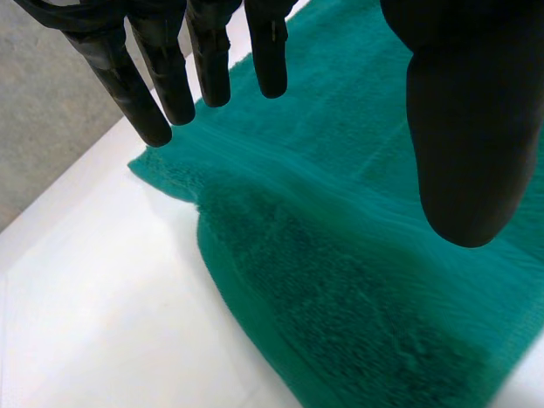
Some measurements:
camera-to-spot at pixel (6,187) distance (m): 0.574
the spot at pixel (116,189) observed depth (m): 0.430
lens-to-spot at pixel (45,350) distance (m): 0.293
